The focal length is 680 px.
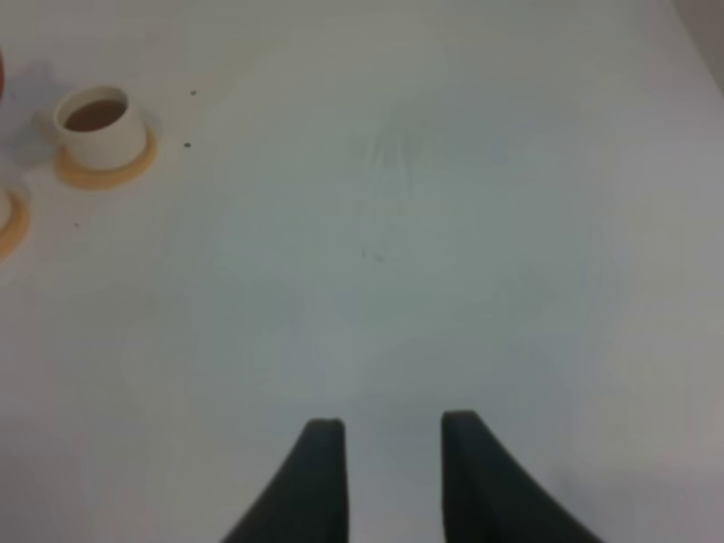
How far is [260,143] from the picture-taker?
20.63 inches

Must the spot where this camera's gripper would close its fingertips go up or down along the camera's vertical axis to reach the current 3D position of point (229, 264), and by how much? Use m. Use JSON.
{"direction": "up", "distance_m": 0.039}

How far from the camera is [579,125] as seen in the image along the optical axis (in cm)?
52.5

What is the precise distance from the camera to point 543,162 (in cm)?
50.2

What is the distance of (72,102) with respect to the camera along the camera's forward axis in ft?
1.599

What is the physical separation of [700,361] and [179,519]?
1.003ft

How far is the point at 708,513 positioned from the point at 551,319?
333 millimetres

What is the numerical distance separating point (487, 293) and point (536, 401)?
3.05 inches

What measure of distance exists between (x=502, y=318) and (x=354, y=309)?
0.092 metres

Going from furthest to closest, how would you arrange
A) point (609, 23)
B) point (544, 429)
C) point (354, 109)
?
1. point (609, 23)
2. point (354, 109)
3. point (544, 429)

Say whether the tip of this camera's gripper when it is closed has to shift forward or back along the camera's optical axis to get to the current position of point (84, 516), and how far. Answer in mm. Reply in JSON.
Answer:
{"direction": "back", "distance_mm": 26}

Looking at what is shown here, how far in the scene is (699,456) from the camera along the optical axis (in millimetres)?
97

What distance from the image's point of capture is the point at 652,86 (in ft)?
1.802

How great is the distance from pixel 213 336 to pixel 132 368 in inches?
1.96

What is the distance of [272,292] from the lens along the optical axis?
440 millimetres

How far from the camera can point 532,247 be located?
45.5cm

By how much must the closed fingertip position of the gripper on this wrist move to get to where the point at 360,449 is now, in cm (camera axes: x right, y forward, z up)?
(-0.4, 25.6, -6.5)

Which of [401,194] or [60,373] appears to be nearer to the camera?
[60,373]

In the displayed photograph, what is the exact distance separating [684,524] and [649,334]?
0.336m

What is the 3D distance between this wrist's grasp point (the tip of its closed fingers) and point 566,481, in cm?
27.4

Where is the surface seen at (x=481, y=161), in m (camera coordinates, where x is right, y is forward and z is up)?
(0.090, 0.505, 0.085)

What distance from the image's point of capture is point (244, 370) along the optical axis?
407 mm

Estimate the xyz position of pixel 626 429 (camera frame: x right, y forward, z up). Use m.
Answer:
(0.146, 0.377, -0.084)

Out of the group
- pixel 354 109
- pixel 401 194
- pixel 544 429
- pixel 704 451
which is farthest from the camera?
pixel 354 109

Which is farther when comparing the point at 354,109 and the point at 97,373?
the point at 354,109

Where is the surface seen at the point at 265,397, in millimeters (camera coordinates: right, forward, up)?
(-55, 396, -71)

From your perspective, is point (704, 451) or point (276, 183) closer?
point (704, 451)
